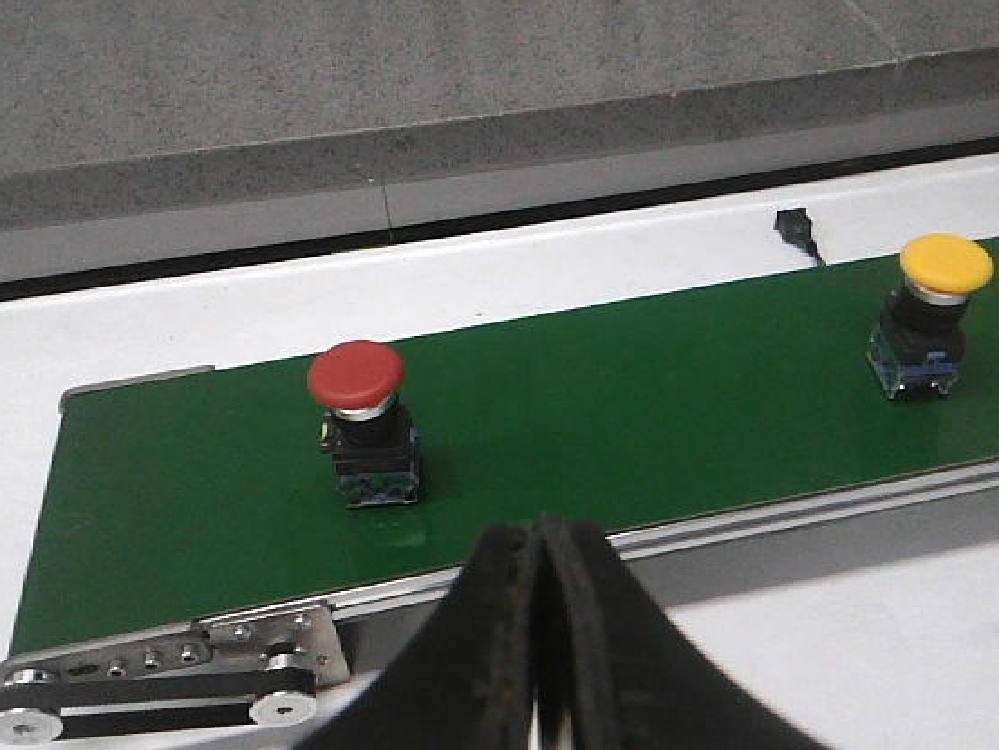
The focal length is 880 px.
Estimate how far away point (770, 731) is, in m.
0.070
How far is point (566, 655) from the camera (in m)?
0.093
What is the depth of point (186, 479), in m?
0.416
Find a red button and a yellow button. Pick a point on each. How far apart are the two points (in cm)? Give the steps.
Red button: at (358, 373), depth ≈ 35.7 cm
Yellow button: at (943, 262), depth ≈ 38.3 cm
Gap across the image ≈ 25.1 cm
Depth gap = 38.3 − 35.7 = 2.6 cm
Straight-line distance = √(gap across the image² + depth gap²) = √(25.1² + 2.6²) = 25.2 cm
